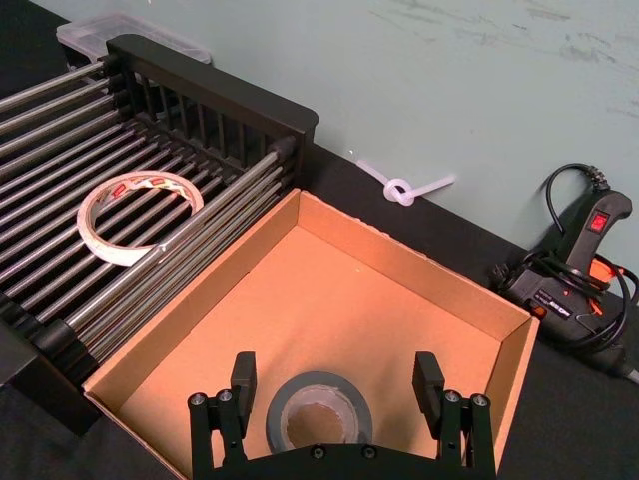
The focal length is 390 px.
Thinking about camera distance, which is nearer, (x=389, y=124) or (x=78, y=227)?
(x=78, y=227)

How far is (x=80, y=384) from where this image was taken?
0.659ft

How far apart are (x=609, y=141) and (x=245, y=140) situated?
0.877 feet

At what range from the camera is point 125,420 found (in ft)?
0.75

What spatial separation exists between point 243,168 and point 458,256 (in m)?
0.21

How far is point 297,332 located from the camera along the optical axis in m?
0.28

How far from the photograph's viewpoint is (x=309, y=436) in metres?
0.23

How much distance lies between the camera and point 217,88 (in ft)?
1.01

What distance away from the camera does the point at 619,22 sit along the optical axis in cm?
22.4

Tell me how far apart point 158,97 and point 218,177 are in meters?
0.11

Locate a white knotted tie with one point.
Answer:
(404, 188)

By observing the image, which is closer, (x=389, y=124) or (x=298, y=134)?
(x=298, y=134)

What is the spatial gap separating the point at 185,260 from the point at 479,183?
24.6cm

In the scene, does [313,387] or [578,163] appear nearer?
[313,387]

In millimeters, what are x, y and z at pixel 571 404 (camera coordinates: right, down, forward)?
(169, 107, 264)

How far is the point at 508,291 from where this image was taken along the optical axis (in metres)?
0.28

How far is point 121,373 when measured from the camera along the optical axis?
219 millimetres

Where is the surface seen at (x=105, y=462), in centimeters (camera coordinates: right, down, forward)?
(-12.0, 12.0, 21.5)
